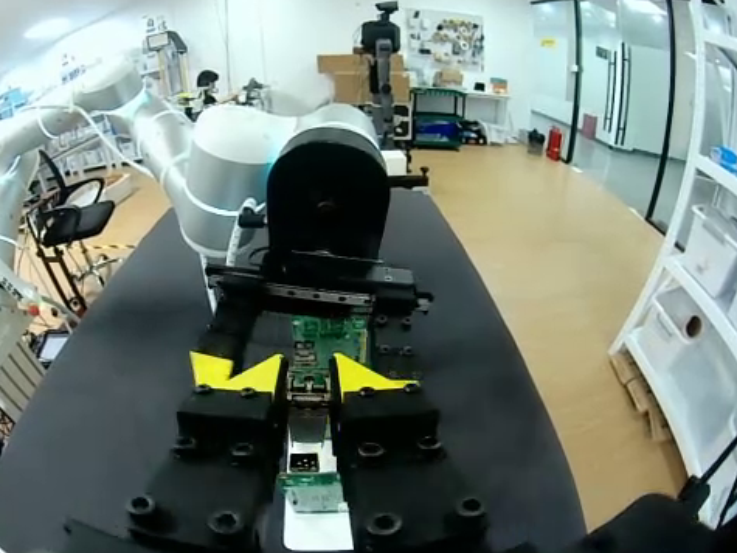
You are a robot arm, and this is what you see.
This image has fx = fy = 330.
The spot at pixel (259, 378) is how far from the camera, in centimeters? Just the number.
9.4
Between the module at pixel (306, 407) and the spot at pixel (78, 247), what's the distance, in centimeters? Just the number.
277.4
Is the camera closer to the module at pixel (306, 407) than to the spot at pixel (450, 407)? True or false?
True.
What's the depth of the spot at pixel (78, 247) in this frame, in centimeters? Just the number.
179.1
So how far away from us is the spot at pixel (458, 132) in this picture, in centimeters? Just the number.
366.9
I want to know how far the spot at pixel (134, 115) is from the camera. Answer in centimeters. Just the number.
36.8
